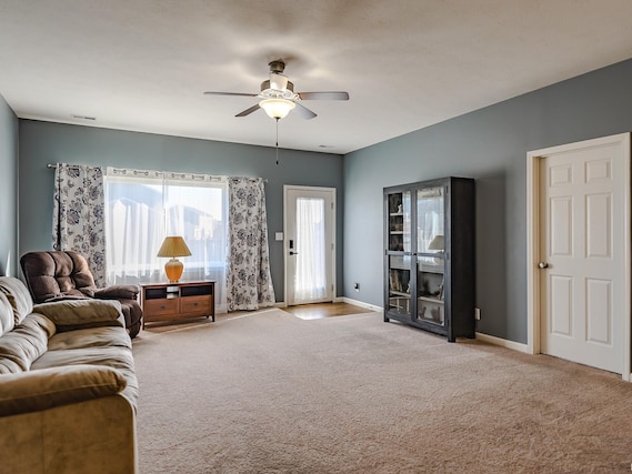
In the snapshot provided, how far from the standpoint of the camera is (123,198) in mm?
5287

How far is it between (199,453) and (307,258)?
4.73 meters

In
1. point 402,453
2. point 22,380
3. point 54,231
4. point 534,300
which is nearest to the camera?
point 22,380

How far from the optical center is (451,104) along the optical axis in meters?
4.44

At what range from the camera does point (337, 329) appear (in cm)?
499

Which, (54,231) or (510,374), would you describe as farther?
(54,231)

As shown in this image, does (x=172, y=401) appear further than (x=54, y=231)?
No

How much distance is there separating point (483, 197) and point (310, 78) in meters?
2.41

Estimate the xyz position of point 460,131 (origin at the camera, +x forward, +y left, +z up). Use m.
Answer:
(4.86, -1.76, 1.29)

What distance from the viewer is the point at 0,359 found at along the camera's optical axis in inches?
74.4

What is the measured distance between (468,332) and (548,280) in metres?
1.05

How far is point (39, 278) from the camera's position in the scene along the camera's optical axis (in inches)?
152

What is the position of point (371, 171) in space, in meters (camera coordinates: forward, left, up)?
(6.39, -0.89, 1.06)

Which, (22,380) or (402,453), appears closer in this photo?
(22,380)

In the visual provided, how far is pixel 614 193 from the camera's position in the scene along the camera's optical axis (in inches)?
135

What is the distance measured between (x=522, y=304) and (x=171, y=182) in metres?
4.70

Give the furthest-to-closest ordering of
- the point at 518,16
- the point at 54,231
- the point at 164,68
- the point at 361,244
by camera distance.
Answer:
the point at 361,244 → the point at 54,231 → the point at 164,68 → the point at 518,16

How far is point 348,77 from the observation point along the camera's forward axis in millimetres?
3587

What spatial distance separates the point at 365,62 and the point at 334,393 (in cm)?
267

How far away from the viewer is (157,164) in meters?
5.53

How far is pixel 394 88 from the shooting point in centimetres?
388

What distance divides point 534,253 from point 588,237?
0.50 metres

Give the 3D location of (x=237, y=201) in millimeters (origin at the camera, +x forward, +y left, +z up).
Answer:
(6065, 1232, 553)
